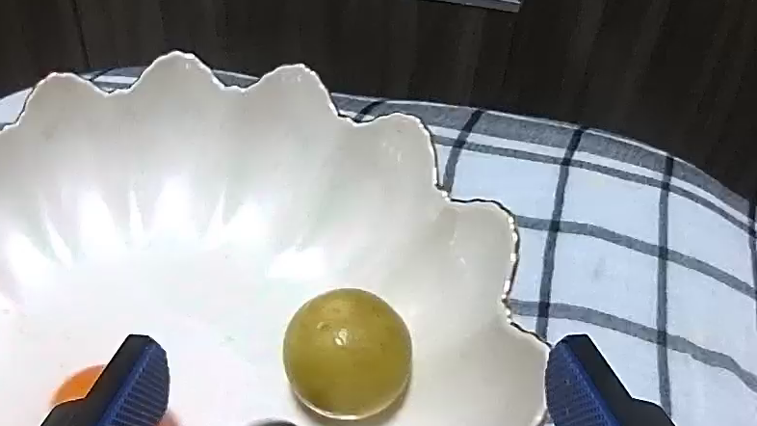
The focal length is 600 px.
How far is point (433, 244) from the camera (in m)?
0.234
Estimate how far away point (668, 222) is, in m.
0.297
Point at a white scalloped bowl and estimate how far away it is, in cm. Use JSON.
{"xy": [185, 210], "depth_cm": 28.0}
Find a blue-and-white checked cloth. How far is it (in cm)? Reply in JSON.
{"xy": [639, 253], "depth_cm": 28.2}
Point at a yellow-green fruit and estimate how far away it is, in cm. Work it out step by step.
Pixel: (346, 340)
Opposite edges: (283, 353), (410, 353)
Span in the image = 410 - 283 = 127 px
Physical span: about 4.4 cm
Depth = focal length * physical span / span in the image = 600 * 4.4 / 127 = 20.8 cm
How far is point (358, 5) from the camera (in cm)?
67.9
